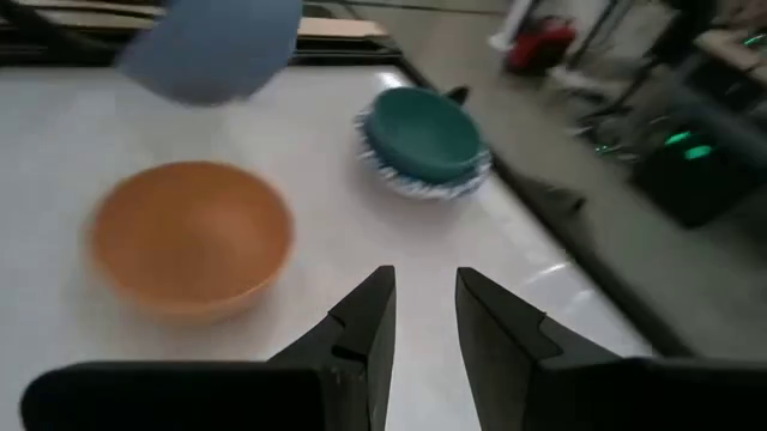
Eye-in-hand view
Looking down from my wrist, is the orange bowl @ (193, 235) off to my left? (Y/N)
Y.
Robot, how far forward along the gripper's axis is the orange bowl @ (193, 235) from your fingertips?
0.243 metres.
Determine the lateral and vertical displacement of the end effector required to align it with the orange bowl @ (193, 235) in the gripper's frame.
Left 0.198 metres, down 0.091 metres.
